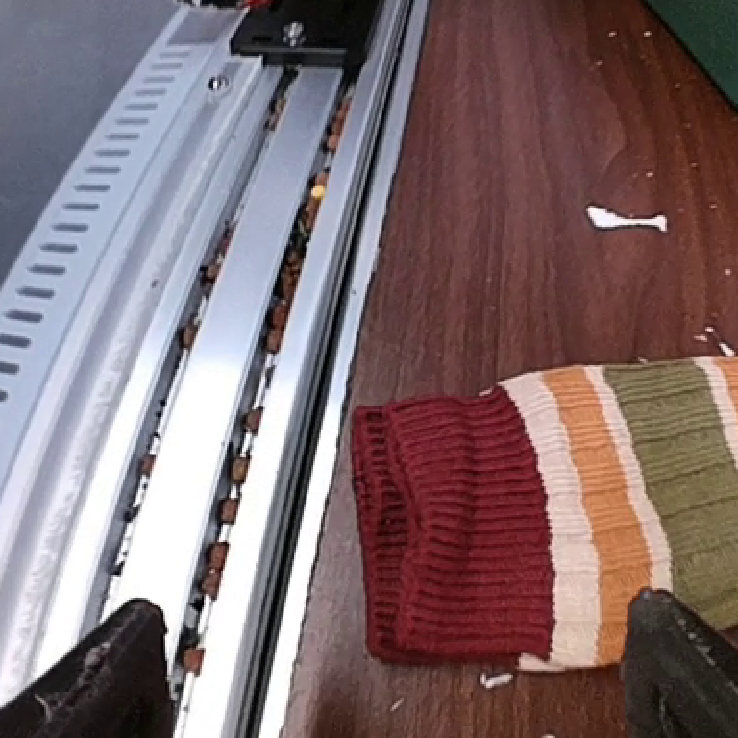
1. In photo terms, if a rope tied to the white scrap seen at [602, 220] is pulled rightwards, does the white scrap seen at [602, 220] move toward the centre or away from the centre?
away from the centre
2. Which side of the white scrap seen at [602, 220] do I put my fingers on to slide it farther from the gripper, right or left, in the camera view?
left
